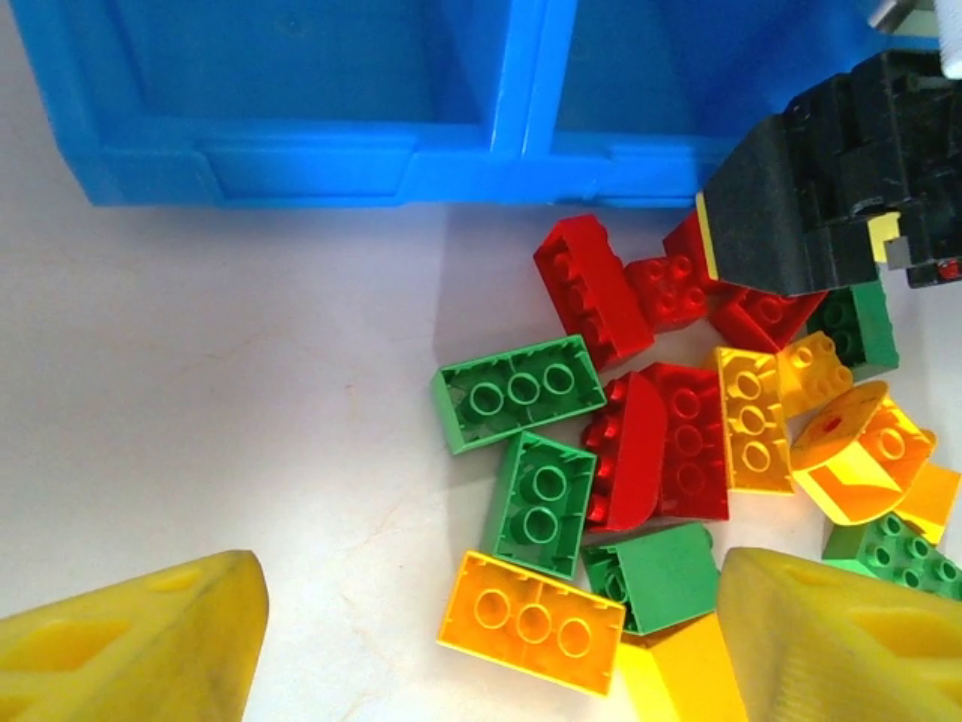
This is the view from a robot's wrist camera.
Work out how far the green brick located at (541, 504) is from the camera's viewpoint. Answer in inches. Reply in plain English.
Its depth is about 8.9in.

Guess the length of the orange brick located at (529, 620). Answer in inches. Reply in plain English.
My estimate is 2.4in.

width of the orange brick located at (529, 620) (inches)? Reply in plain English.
1.2in wide.

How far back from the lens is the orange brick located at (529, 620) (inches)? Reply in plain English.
The camera is 8.1in from the orange brick located at (529, 620).

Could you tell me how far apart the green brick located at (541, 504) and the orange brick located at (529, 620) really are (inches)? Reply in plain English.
Roughly 1.6in.

